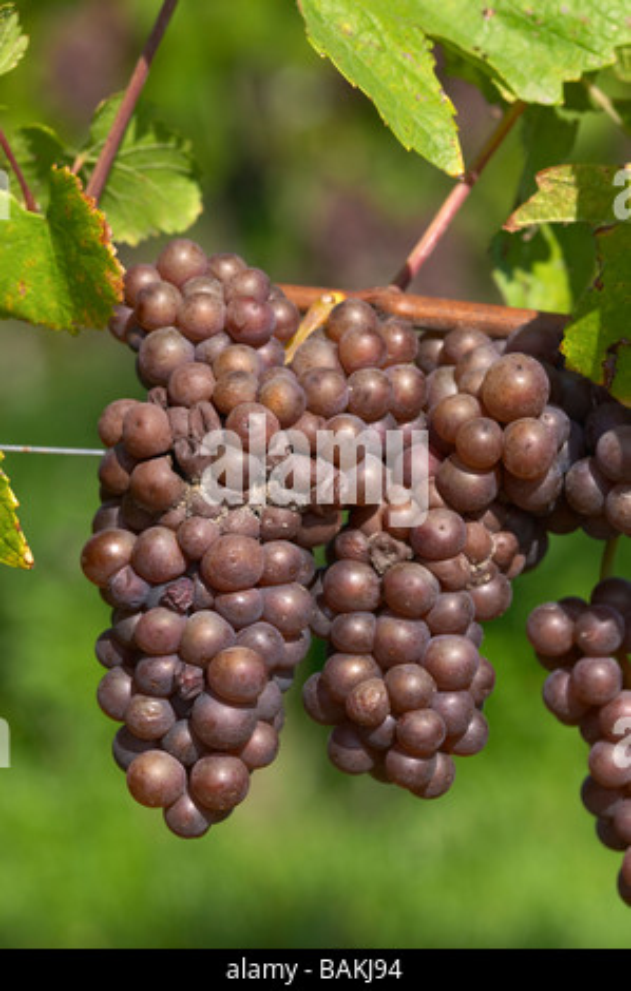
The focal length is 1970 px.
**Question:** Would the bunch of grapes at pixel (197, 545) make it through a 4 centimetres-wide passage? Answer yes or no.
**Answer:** No.

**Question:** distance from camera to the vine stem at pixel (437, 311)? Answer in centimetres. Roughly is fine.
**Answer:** About 48 centimetres.

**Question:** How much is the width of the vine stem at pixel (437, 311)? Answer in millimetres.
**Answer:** About 8 millimetres.

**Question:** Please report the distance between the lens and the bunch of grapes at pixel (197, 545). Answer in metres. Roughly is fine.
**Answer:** About 0.43 metres.

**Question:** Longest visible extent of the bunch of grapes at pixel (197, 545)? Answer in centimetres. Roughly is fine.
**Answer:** About 13 centimetres.

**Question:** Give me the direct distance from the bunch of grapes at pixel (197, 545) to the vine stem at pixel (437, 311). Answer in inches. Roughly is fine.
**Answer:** About 4 inches.

